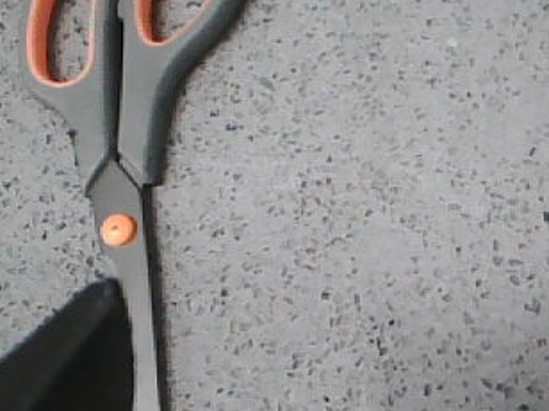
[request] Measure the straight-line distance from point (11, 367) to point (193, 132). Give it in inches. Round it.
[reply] Somewhere around 8 inches.
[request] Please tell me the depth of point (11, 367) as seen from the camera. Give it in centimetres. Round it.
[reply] About 10 centimetres.
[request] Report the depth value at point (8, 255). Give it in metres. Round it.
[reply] I'd estimate 0.29 metres.
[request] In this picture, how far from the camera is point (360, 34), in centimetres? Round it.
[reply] I'd estimate 28 centimetres.
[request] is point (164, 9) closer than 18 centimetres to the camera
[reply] nope
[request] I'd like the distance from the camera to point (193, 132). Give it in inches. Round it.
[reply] Maybe 11 inches.
